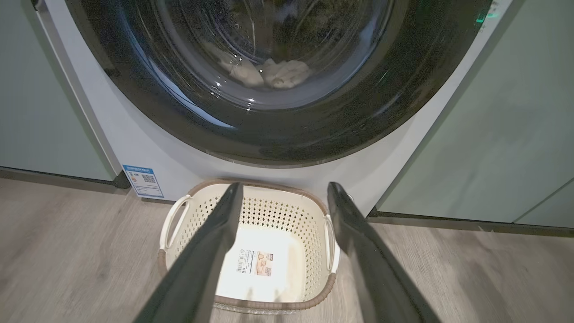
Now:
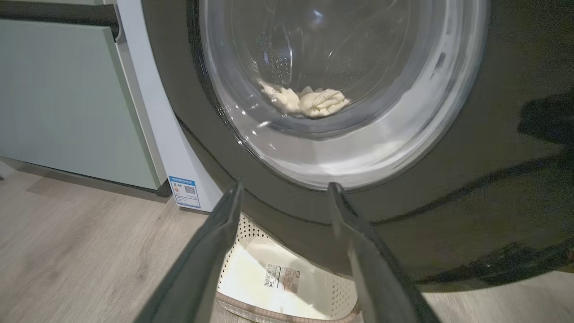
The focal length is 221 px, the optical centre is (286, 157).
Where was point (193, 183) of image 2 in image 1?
[151, 171]
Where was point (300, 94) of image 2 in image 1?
[262, 66]
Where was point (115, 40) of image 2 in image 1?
[35, 8]
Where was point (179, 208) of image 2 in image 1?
[141, 199]
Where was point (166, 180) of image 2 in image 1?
[121, 170]
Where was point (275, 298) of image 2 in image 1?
[248, 284]
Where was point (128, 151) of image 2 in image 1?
[72, 140]
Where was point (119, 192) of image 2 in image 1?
[72, 186]
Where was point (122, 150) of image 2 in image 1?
[65, 139]
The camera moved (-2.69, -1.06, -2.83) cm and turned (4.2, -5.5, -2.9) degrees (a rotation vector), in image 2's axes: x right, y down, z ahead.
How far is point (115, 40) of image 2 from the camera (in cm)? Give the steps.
In image 1: (35, 8)
Lens distortion: too large to triangulate
Estimated depth: about 34.6 cm
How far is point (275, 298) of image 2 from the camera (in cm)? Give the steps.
In image 1: (248, 284)
Lens distortion: small
Corrected for the turn = (248, 284) rotated by (-4.2, 5.5, 2.9) degrees = (261, 303)
Disparity in x = 261 - 275 = -14 px
Pixels from centre = 261 - 286 = -25 px
Depth = (focal length * move right - pixels from centre * move ahead) / disparity = (221 * (-2.69) - (-25) * (-2.83)) / (-14) = (-594.49 - 70.75) / (-14) = -665.24 / (-14) = 47.5 cm
